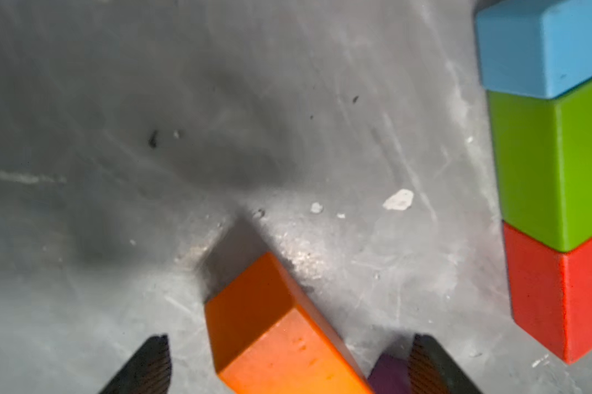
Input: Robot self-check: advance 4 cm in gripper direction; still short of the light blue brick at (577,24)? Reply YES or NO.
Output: YES.
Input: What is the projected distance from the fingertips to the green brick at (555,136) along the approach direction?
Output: 5.4 cm.
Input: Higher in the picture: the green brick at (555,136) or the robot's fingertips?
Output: The green brick at (555,136).
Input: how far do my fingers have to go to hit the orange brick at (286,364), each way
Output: Left: 0.5 cm, down: 1.5 cm, forward: 0.7 cm.
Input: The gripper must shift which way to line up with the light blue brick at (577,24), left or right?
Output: Right.
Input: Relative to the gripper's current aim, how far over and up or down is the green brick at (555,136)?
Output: Right: 8.8 cm, up: 3.1 cm.
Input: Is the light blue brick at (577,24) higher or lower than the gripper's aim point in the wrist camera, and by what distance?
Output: Up: 6.6 cm.
